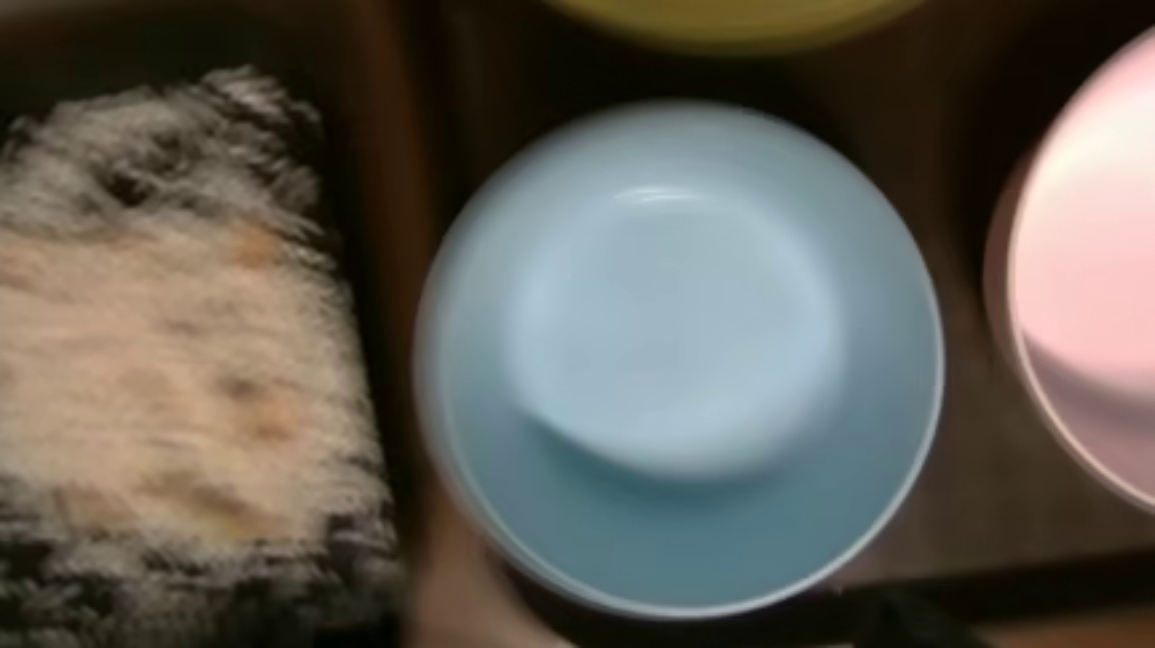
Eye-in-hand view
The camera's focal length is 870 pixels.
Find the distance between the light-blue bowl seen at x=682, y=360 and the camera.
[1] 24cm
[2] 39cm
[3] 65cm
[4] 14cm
1

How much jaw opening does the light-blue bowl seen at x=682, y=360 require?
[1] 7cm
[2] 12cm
2

